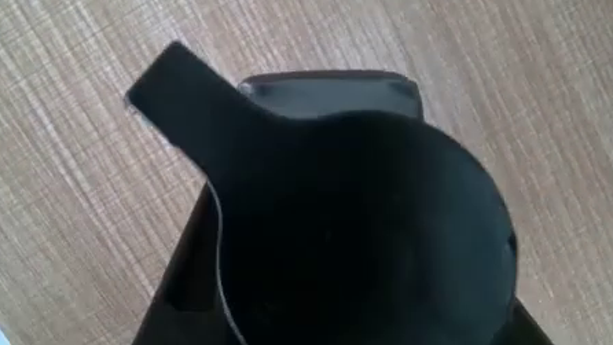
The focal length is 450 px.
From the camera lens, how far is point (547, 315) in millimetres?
208

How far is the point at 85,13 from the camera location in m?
0.17

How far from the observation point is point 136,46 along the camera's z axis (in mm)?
175

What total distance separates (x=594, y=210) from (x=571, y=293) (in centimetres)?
3.8

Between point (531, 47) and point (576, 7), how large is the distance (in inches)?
0.95

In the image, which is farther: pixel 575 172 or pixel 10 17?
pixel 575 172

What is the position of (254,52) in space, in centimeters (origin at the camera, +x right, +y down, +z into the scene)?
(-2.1, -4.8, 18.1)

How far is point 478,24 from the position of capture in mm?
191

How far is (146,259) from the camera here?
183 millimetres

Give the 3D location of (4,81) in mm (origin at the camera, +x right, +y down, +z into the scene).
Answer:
(-120, -36, 170)

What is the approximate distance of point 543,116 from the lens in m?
0.20

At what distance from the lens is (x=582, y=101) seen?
0.20 m

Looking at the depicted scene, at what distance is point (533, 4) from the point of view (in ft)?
0.63

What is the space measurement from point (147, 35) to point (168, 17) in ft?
0.04

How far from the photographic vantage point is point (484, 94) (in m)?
0.19

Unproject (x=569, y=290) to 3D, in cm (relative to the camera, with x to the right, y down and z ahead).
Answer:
(11.8, 5.4, 20.8)

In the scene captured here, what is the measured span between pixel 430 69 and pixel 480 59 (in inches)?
0.83

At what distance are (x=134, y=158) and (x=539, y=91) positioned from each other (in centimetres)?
17.1
